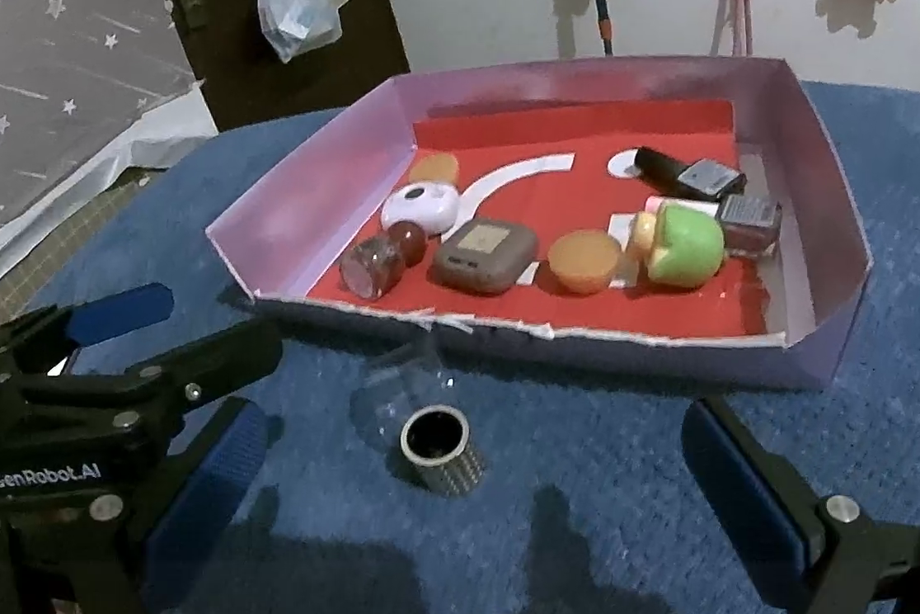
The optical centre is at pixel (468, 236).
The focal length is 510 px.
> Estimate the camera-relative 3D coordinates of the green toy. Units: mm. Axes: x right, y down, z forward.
(98, -4, 216)
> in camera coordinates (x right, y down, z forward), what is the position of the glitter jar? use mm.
(-51, 4, 270)
